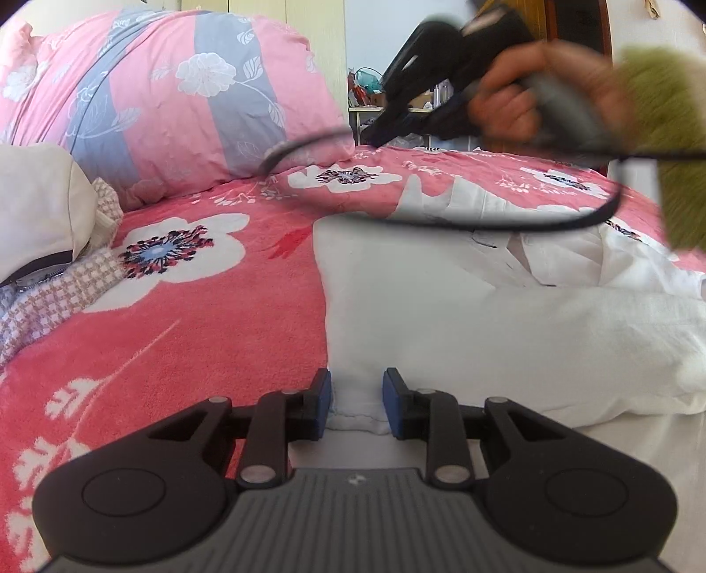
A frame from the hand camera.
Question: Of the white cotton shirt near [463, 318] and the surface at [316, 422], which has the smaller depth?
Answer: surface at [316, 422]

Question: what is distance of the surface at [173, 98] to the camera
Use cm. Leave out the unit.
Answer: 43.6

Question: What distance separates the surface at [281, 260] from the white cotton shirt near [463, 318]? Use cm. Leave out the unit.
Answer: 17.8

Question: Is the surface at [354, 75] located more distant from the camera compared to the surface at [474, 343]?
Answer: yes

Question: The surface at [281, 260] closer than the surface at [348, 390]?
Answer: no

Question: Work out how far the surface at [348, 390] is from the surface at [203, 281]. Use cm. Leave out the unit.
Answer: 18.2

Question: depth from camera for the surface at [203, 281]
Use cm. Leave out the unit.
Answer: 26.7

